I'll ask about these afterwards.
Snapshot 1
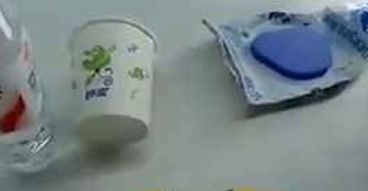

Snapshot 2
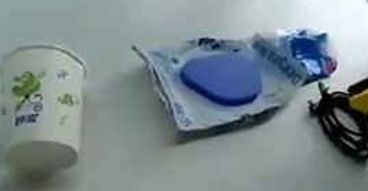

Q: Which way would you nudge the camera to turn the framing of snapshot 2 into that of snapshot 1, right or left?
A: left
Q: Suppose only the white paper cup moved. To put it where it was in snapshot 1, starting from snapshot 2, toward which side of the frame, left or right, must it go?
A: right
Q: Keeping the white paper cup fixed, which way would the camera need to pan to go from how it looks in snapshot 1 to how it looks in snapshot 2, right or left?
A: right
